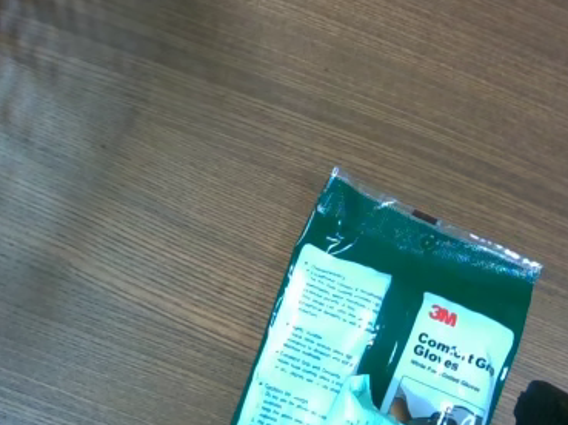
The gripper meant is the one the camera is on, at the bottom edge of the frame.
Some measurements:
- left/right shift for the long green packet at (x=404, y=297): 8.0 centimetres to the right.
- approach-axis distance from the fingertips to the long green packet at (x=404, y=297): 15.8 centimetres.
